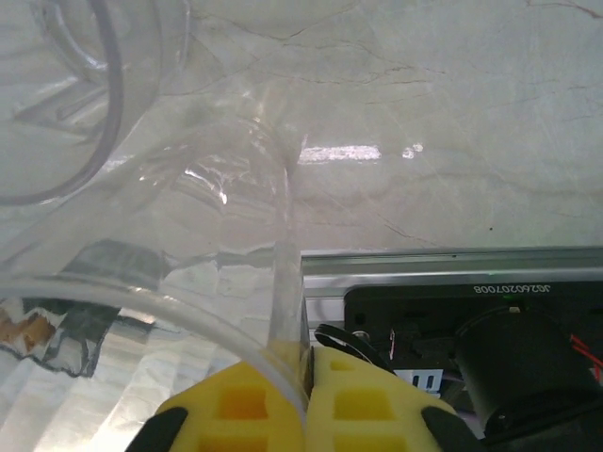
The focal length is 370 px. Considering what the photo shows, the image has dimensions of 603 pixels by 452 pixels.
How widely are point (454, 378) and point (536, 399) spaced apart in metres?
0.097

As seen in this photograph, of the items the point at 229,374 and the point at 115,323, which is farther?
the point at 115,323

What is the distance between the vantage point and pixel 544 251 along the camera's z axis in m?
0.210

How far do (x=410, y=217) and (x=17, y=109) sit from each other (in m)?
0.205

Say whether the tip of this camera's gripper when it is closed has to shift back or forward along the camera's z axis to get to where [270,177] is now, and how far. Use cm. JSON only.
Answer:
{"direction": "forward", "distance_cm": 9.8}

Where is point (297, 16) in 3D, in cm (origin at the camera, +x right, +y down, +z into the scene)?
(0.0, -8.7, 15.1)

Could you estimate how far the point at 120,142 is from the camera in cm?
18.5

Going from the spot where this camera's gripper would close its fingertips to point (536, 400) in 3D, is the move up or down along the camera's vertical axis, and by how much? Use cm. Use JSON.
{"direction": "down", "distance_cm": 5.0}

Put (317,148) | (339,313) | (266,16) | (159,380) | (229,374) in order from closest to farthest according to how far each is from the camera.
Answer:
(229,374)
(266,16)
(317,148)
(339,313)
(159,380)

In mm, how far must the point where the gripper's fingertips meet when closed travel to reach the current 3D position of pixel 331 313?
151

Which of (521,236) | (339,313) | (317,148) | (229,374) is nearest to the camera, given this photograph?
(229,374)

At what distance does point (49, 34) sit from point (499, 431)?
278mm

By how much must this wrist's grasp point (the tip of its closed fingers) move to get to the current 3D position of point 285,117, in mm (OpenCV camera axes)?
(-7, -87, 82)

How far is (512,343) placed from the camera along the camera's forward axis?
0.199m

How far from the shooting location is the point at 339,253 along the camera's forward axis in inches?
8.51

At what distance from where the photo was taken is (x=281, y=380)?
72 mm

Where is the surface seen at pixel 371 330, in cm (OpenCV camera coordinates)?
(5.0, 6.9, 24.6)

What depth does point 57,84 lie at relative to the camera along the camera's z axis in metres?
0.170

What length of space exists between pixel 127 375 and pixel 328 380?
0.827ft

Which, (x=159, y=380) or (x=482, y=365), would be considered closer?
(x=482, y=365)

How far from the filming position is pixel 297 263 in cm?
22.0

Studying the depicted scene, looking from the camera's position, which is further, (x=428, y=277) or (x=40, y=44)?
(x=428, y=277)

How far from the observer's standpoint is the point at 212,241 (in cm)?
21.2

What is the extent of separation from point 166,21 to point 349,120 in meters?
0.089

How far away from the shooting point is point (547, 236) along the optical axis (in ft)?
0.669

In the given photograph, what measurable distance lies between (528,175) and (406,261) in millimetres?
76

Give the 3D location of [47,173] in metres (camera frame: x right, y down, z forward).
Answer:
(-0.133, -0.029, 0.196)
